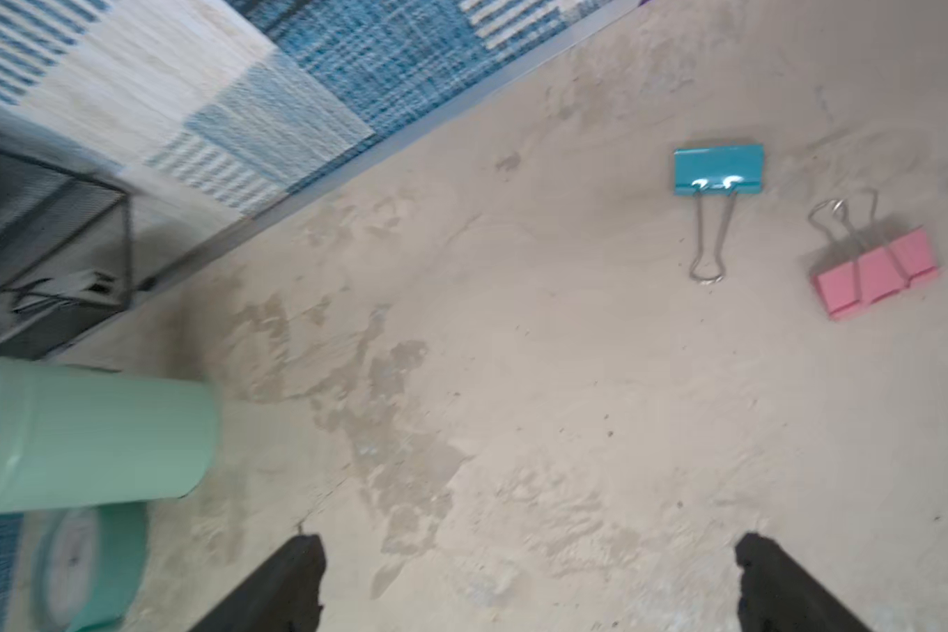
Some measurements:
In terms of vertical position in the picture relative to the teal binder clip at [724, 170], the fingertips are further down.
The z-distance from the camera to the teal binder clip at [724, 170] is 287 mm.
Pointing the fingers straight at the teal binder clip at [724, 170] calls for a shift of 117 mm right and 26 mm up.
